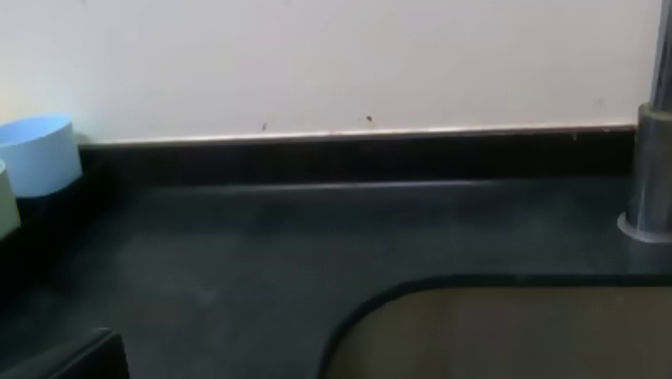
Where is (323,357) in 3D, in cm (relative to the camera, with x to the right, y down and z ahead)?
(-0.7, 9.9, 33.6)

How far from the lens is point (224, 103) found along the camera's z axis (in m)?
0.525

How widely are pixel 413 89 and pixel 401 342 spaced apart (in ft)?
0.716

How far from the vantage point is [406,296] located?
375 mm

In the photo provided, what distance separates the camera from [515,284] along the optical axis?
0.372 meters

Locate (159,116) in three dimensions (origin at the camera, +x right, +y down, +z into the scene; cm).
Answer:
(-16.4, -6.9, 54.5)

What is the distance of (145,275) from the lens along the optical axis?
443 millimetres

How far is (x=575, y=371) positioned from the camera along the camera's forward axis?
0.381 m

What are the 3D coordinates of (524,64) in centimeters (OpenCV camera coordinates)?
(15.8, -10.5, 45.1)

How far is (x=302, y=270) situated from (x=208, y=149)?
0.178 m

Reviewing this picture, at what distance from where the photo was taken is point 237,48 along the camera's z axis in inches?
19.62

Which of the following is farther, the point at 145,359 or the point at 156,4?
the point at 156,4

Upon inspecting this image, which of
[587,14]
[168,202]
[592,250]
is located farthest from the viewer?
[168,202]

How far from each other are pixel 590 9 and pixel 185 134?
1.240 feet

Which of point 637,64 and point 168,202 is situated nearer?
point 637,64

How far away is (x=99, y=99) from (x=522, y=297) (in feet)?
1.387

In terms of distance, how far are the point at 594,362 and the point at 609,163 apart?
0.174 meters

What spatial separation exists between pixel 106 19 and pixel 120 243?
7.76 inches

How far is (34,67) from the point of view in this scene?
1.800 ft

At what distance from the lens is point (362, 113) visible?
50.2 cm

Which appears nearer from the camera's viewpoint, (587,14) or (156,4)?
(587,14)

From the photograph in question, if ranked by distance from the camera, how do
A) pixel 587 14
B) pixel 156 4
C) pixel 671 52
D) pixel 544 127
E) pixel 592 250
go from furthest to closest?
pixel 156 4
pixel 544 127
pixel 587 14
pixel 592 250
pixel 671 52

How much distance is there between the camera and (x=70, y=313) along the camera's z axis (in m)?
0.414
